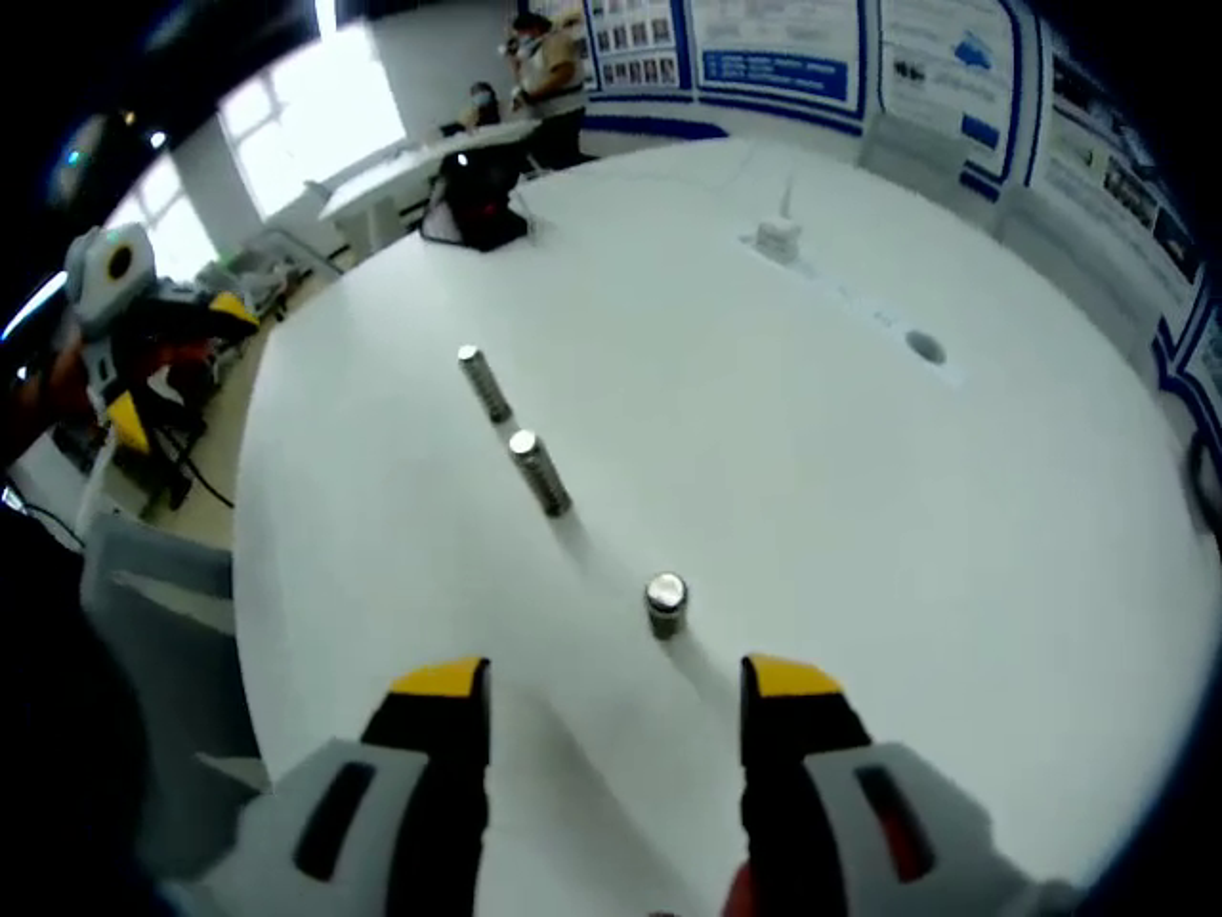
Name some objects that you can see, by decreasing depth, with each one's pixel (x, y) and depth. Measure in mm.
white table: [363, 209]; 1229 mm
black device: [468, 205]; 415 mm
white power socket: [776, 239]; 301 mm
silver metal cylinder: [474, 363]; 211 mm
silver metal cylinder: [526, 447]; 166 mm
silver metal cylinder: [667, 593]; 125 mm

